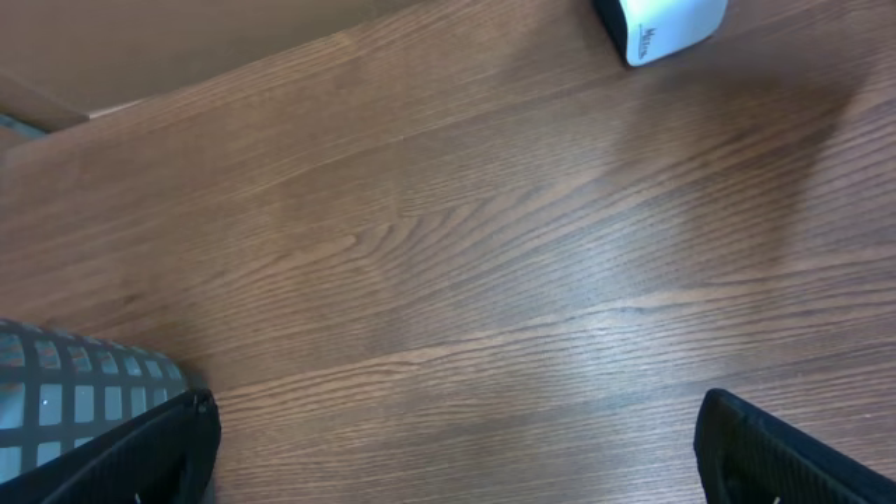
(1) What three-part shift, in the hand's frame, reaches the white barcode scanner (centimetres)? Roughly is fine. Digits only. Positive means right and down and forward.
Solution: (18, -8, 37)
